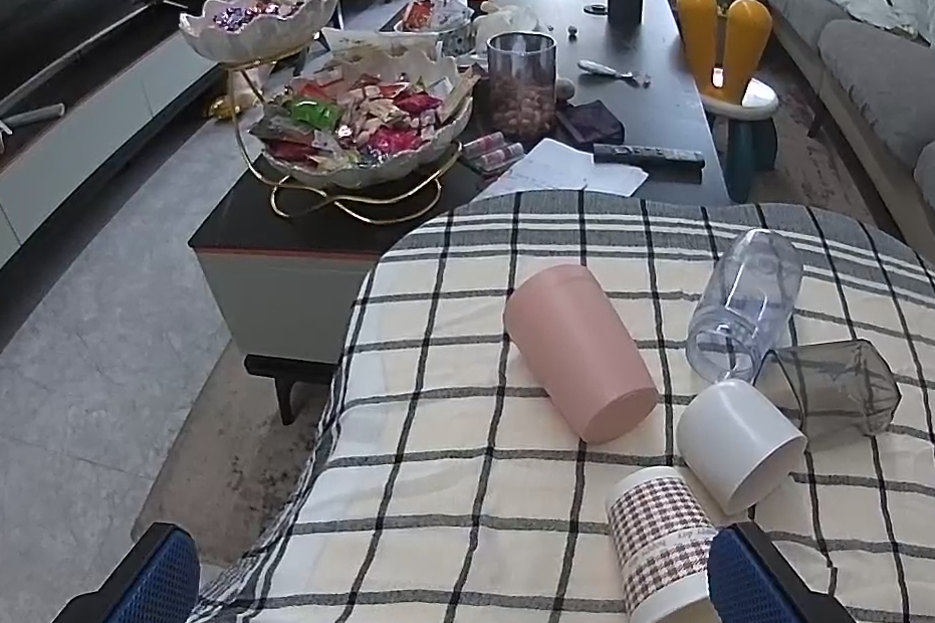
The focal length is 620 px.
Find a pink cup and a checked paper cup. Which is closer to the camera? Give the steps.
Pink cup: at (578, 352), depth ≈ 38.6 cm
Checked paper cup: at (662, 561), depth ≈ 28.4 cm
Comparison: 28.4 < 38.6
Closer: checked paper cup
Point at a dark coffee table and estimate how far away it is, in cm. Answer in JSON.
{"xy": [301, 233], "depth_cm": 75.2}
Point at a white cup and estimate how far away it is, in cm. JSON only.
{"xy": [739, 445], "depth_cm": 32.8}
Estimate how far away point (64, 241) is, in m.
1.552
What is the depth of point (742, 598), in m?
0.092
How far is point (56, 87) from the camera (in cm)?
150.2
